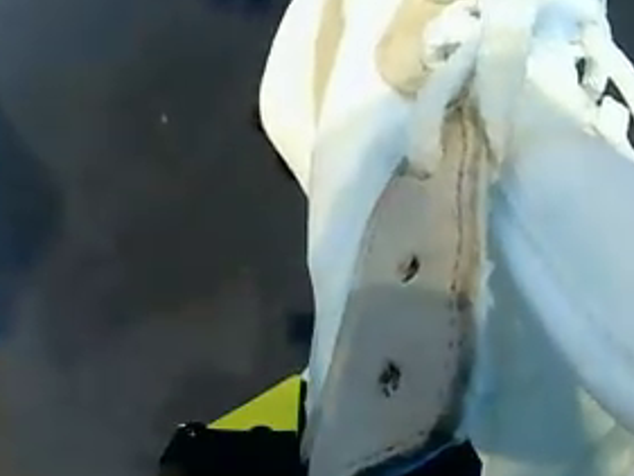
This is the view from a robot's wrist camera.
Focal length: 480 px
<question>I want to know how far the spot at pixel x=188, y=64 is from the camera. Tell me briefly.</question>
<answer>About 30.4 centimeters.</answer>
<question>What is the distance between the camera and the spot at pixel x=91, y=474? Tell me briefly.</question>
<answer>30.2 centimeters, roughly.</answer>
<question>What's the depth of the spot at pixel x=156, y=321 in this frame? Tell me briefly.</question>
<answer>Estimated at 29.3 centimeters.</answer>
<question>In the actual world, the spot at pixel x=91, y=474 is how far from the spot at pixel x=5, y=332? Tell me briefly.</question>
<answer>Around 13.8 centimeters.</answer>
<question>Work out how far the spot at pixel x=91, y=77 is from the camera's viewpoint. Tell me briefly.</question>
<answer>It's roughly 33.0 centimeters from the lens.</answer>
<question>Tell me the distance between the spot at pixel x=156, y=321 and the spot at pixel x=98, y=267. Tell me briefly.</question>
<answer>My estimate is 6.2 centimeters.</answer>
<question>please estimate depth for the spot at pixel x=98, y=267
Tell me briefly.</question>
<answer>31.0 centimeters from the camera.</answer>
